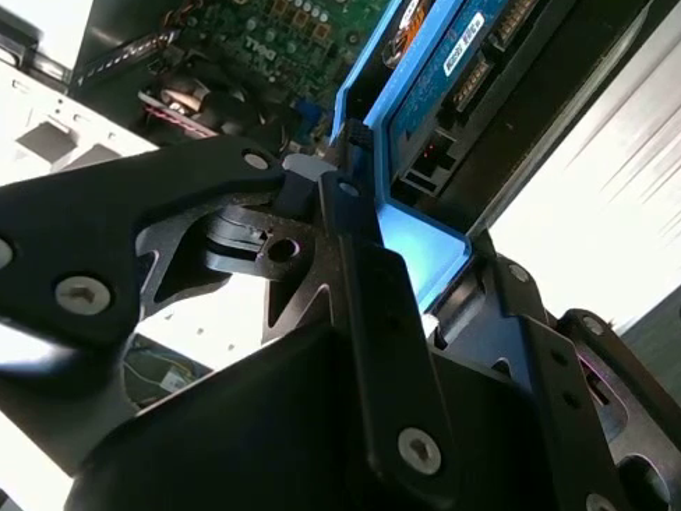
For this image, determine the depth of the spot at pixel 607,203. I need it in m. Tell me briefly.

About 0.489 m.

How far does the spot at pixel 546,249 lie from the point of view of this shot (m)? Tell me briefly.

Looks like 0.525 m.

Tell me the distance between the spot at pixel 325,422 and the spot at pixel 74,200. I need it in m. Tell me briefly.

About 0.049 m apart.

How far off is the spot at pixel 74,200 from whoever took this picture (m)? Answer in a sentence.

The camera is 0.083 m from the spot at pixel 74,200.

How far is the spot at pixel 582,395 from where the picture was taken (m)? Tell me briefly.

Roughly 0.089 m.

Give me the range from the camera to the spot at pixel 257,120. I need it in m. Tell me briefly.

0.382 m.

What's the distance to the spot at pixel 325,422 from the camera position (m)? Answer in a sentence.

That's 0.072 m.

Find out if the spot at pixel 175,271 is farther than 0.065 m from the camera

yep

